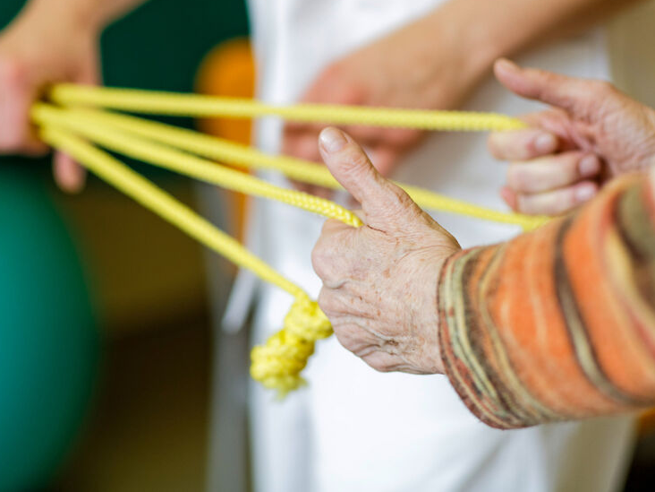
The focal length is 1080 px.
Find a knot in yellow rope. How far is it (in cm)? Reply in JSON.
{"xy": [290, 347], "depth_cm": 67.6}
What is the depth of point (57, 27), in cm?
102.8
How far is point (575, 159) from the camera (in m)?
0.756
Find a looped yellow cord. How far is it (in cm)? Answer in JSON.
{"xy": [172, 156], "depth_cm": 81.5}
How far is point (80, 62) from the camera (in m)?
1.053
